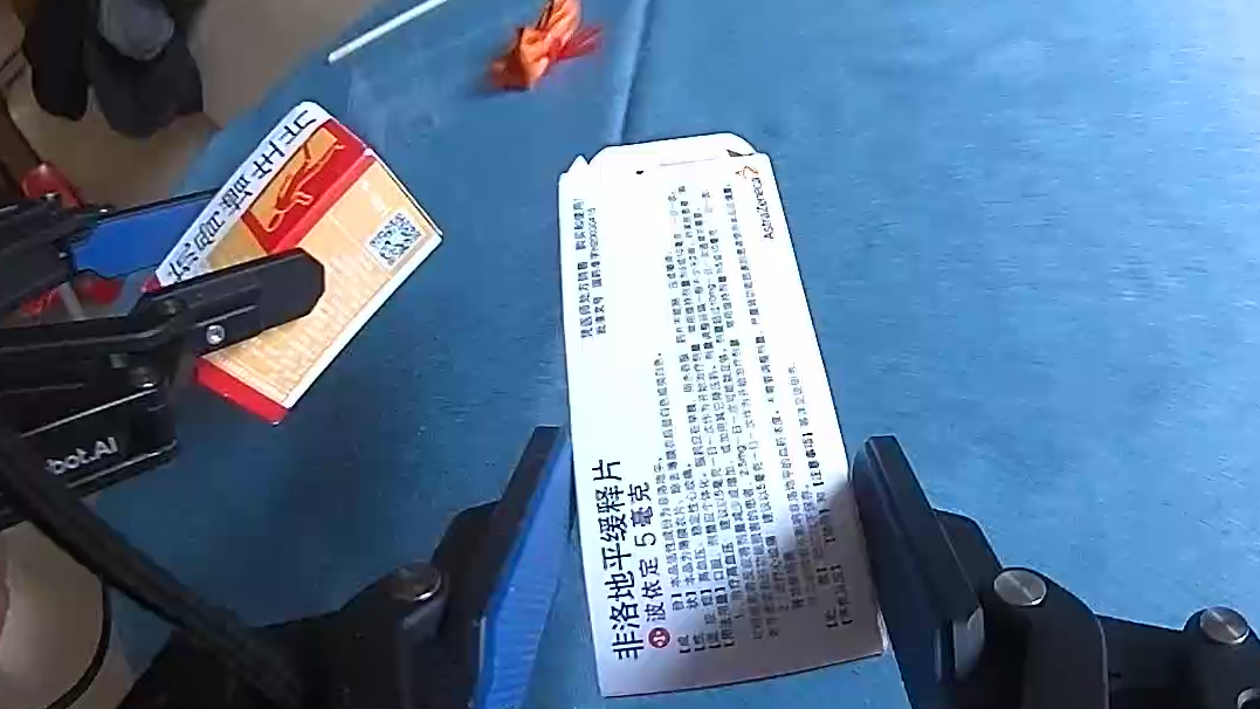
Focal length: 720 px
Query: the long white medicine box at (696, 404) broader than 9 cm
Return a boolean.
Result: false
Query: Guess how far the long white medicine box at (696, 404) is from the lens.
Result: 12.2 cm
